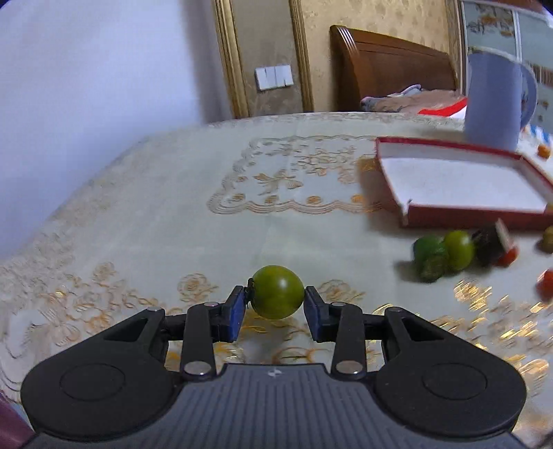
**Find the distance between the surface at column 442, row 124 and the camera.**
approximately 53.8 centimeters

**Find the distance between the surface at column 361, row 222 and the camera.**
approximately 26.3 centimeters

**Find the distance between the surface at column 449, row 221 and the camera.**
approximately 21.8 centimeters

